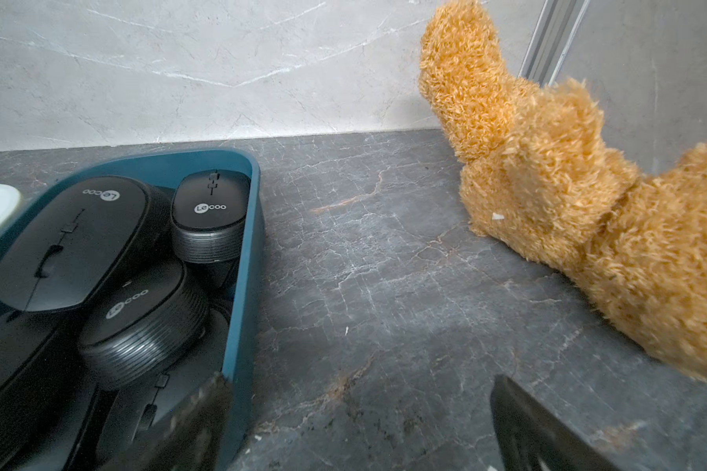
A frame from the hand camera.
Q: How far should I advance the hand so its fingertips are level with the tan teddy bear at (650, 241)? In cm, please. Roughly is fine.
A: 6
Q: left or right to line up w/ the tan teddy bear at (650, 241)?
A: right
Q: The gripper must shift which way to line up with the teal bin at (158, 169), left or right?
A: left
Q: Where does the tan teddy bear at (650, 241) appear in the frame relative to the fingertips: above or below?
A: Above.
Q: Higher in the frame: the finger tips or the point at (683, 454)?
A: The finger tips.
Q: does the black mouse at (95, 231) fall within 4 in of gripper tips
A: No.
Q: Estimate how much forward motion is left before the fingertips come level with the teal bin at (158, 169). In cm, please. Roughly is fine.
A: 18
